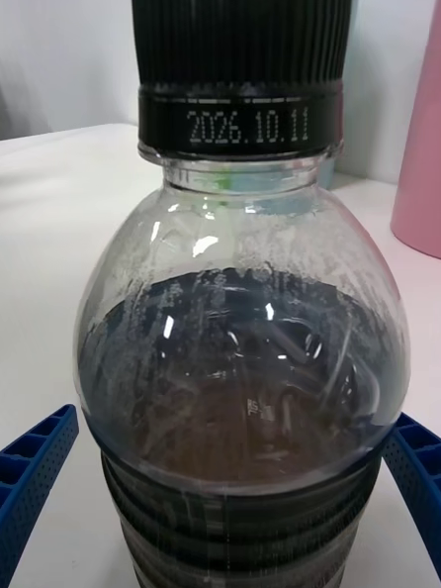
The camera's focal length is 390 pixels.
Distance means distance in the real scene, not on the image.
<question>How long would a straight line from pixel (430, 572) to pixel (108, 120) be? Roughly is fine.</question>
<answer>45 in.</answer>
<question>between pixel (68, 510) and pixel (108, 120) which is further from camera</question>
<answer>Pixel (108, 120).</answer>
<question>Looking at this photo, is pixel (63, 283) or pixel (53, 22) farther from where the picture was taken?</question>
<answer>Pixel (53, 22).</answer>
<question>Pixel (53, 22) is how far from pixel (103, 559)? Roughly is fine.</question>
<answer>52 in.</answer>
